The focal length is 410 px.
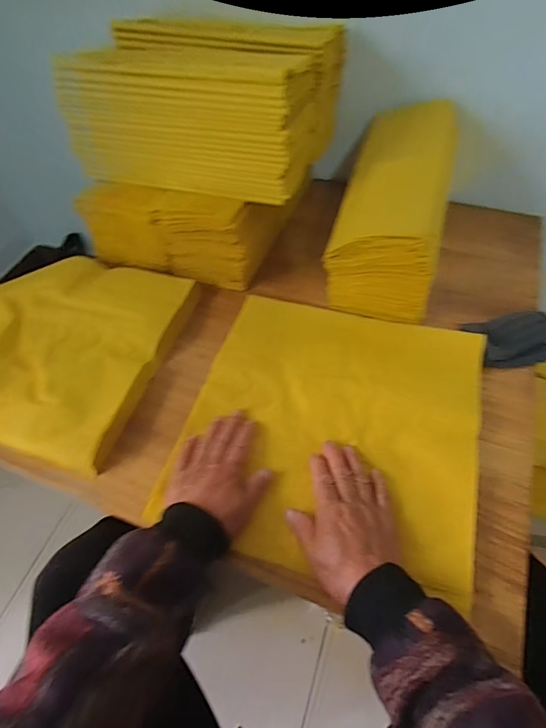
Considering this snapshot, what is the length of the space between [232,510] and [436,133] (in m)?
0.520

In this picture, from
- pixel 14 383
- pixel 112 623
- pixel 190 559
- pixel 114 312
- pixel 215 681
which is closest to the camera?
pixel 112 623

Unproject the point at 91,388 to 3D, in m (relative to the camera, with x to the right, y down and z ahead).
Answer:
(-0.215, 0.029, 0.488)

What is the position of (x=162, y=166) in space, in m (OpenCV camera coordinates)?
(-0.141, -0.253, 0.527)

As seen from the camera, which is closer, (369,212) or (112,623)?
(112,623)

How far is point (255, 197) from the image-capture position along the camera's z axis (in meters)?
0.527

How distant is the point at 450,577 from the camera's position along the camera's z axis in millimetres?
368

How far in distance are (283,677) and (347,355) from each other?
23.46 inches

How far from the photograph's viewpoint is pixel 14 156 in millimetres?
1158

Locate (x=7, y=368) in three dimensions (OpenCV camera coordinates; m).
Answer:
(-0.328, 0.006, 0.509)

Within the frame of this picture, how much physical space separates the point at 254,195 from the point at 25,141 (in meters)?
1.035

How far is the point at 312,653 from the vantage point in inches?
28.70

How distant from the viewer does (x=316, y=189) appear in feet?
2.468

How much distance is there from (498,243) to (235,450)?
20.33 inches

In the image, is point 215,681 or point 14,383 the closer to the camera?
point 14,383

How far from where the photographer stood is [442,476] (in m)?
0.421

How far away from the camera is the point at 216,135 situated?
0.503m

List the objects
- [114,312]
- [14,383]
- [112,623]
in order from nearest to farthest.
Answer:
1. [112,623]
2. [14,383]
3. [114,312]

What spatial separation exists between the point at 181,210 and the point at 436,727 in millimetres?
573

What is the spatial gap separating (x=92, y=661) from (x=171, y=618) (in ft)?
0.205

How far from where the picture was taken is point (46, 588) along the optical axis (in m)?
0.438

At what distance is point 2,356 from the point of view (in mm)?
521

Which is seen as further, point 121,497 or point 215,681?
point 215,681
